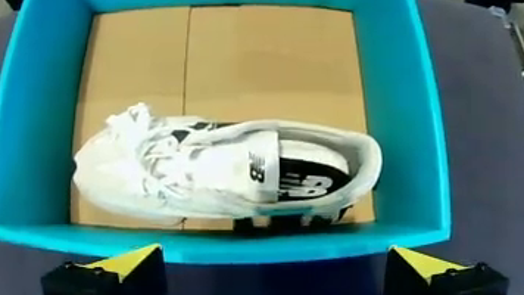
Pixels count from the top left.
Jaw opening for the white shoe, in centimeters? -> 7.4 cm wide.
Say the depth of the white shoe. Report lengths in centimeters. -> Its depth is about 22.6 cm.
